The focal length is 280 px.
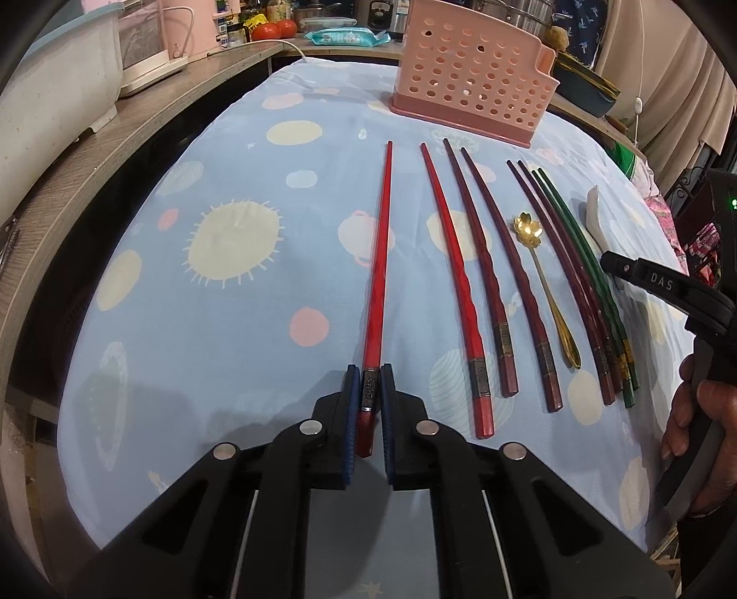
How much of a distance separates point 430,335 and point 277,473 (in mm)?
102

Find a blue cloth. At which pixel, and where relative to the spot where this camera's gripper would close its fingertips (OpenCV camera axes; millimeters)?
(258, 323), offset (-55, -23, 2)

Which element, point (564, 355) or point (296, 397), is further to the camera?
point (564, 355)

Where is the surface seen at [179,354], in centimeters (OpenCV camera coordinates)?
(-9.7, 2.8, 12.0)

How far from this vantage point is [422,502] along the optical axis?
0.324 feet

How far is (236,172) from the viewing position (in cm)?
19.1

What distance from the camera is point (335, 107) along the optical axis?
25.8cm

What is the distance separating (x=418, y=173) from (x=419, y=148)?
0.143 feet

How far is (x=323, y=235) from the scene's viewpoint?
0.17m

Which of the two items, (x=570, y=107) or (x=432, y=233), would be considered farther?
(x=570, y=107)

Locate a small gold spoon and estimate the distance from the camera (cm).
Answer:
[544, 286], 16.6 cm

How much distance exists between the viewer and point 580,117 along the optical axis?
1.553 ft

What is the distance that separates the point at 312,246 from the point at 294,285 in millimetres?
28

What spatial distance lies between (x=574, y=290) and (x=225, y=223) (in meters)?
0.24

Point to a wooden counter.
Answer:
(138, 125)

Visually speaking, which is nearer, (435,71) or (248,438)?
(248,438)

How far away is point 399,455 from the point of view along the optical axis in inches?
2.72

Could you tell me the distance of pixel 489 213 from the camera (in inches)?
7.65

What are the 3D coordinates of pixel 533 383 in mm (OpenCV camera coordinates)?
(89, 46, 131)

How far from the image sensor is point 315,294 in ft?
0.47
